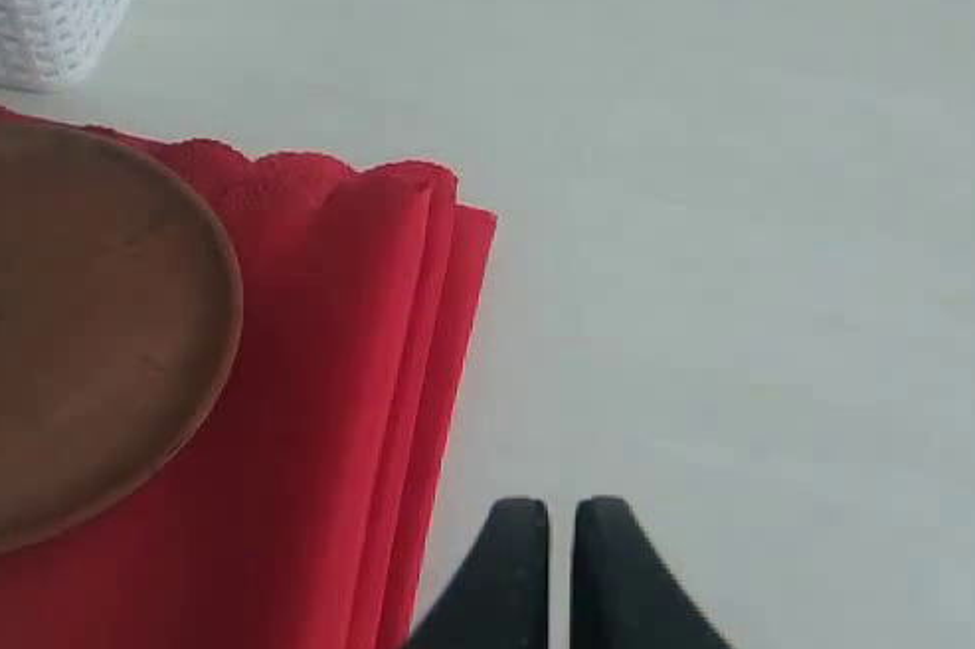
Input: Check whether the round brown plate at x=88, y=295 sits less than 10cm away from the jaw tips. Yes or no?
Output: no
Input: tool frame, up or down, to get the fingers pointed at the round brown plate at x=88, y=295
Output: down
